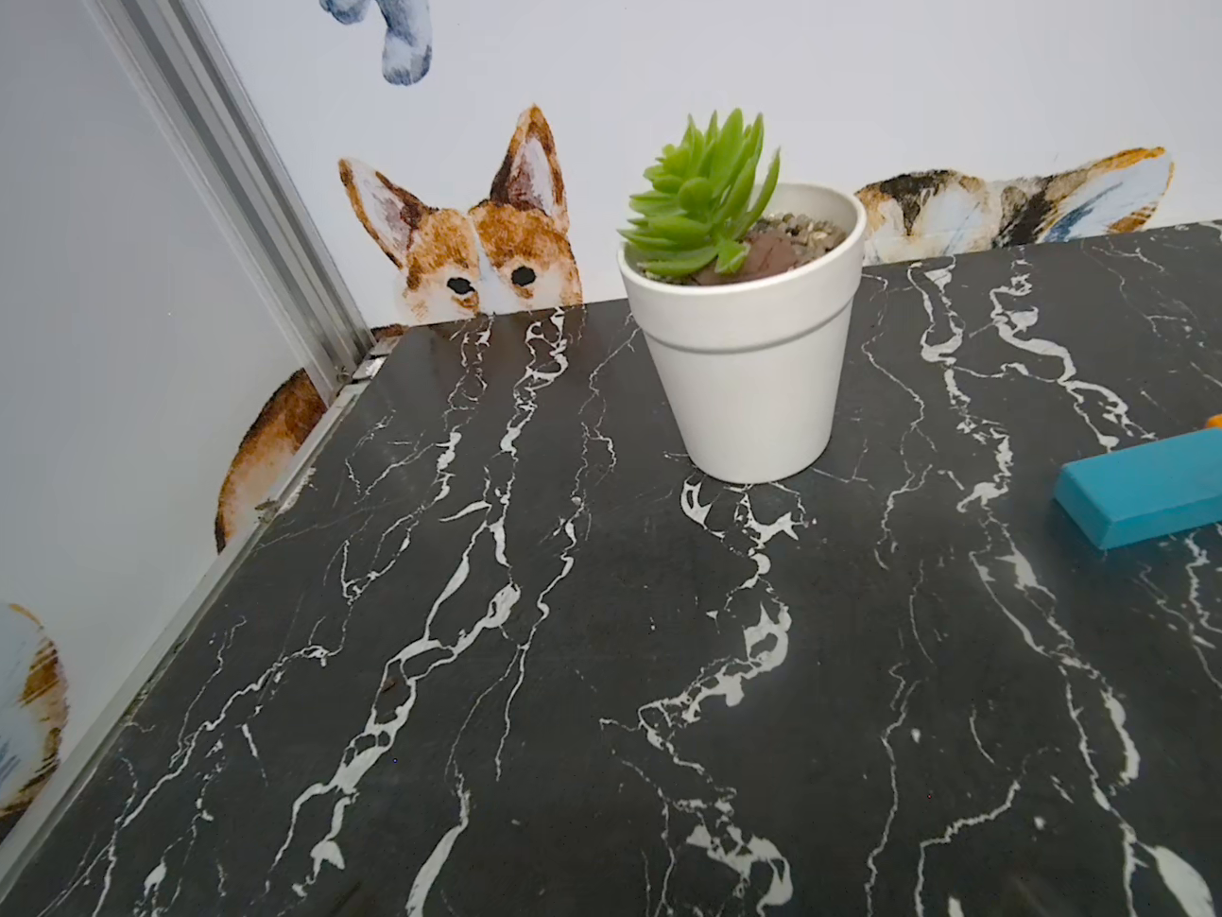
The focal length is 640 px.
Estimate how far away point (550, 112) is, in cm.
37.4
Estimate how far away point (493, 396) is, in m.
0.36
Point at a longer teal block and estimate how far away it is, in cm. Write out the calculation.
Position in the image: (1168, 486)
Endpoints: (1157, 441), (1179, 530)
Size in the image = √((1179 − 1157)² + (530 − 441)²) = 92 px
Physical size ≈ 3.3 cm
Depth = focal length × physical size ÷ size in the image = 640 × 3.3 ÷ 92 = 23.0 cm
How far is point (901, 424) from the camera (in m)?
0.28
